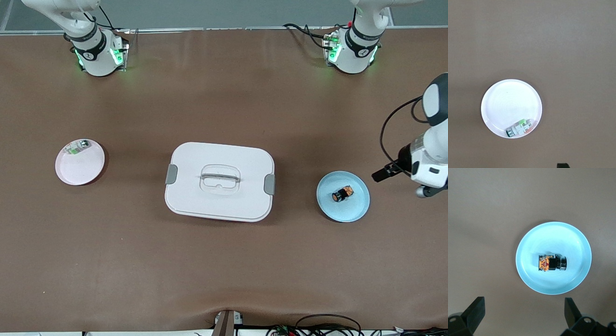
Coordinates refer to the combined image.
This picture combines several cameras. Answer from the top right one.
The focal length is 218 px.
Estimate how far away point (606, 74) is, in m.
0.65
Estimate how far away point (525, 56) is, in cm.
64.6
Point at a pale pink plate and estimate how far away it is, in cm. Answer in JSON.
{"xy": [506, 103], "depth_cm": 66.7}
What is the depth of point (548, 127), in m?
0.68
